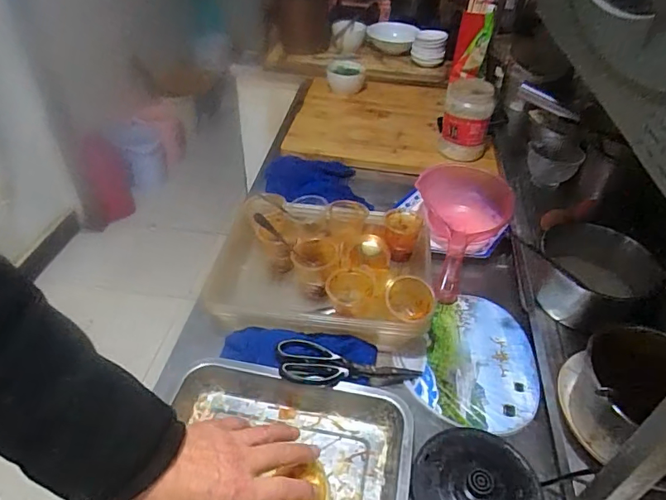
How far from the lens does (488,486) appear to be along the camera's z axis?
534 millimetres

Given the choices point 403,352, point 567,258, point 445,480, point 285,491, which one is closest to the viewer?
point 285,491

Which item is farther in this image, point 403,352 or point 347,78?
point 347,78

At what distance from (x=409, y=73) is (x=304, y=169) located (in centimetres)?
58.0

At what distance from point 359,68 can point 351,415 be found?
98.7cm

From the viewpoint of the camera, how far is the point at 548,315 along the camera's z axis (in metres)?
0.693

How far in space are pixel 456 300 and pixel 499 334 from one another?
0.275 ft

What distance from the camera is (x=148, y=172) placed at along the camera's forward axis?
2239mm

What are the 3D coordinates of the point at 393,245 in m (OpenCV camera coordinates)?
(0.098, -0.008, 0.783)

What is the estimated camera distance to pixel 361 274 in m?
0.682

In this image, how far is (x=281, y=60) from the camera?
1433mm

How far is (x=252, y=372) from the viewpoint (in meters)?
0.613

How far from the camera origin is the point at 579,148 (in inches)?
34.35

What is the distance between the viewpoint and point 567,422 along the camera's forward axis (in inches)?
21.67

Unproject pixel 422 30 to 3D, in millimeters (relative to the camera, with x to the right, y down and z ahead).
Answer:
(266, -652, 1431)

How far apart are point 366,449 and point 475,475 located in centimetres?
12.6

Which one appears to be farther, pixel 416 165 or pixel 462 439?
pixel 416 165

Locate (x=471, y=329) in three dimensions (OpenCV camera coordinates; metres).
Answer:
(0.211, 0.121, 0.730)

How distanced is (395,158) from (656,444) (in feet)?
2.572

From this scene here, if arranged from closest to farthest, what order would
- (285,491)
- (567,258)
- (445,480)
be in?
(285,491) < (445,480) < (567,258)

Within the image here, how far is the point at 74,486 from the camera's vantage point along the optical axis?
0.385 meters

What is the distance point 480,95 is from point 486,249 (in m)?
0.342

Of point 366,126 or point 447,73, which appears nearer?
point 366,126
